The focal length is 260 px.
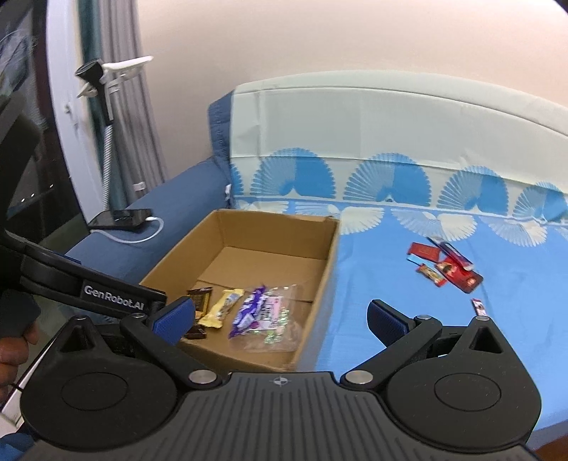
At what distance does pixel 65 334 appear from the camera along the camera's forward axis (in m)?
0.064

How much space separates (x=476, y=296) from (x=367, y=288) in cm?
23.9

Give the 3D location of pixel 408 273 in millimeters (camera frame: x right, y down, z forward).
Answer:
(267, 77, 516)

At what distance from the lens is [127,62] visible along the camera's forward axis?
0.596 metres

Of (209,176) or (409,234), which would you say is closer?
(409,234)

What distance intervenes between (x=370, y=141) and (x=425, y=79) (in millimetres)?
265

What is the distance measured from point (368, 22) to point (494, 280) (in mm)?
847

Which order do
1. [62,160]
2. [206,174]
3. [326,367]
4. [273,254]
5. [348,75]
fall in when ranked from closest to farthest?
[326,367]
[273,254]
[348,75]
[206,174]
[62,160]

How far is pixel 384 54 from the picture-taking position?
2.225 ft

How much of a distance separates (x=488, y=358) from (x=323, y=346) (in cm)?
38.0

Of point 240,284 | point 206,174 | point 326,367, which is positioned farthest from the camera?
point 206,174

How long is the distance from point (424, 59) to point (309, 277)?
80.1 cm

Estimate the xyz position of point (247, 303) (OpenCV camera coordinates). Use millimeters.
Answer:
(-57, 109, 425)

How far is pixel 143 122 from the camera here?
961 millimetres

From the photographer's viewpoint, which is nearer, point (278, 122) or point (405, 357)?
point (405, 357)

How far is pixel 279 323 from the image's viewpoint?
404 mm

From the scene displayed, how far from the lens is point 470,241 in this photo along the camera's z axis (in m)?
0.566

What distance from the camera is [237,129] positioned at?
0.765 m

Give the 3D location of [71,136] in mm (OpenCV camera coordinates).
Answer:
(-923, -443, 831)

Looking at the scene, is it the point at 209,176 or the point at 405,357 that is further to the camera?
the point at 209,176

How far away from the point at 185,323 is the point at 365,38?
0.947m

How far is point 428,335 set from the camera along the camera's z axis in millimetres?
74

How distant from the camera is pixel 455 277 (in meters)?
0.476
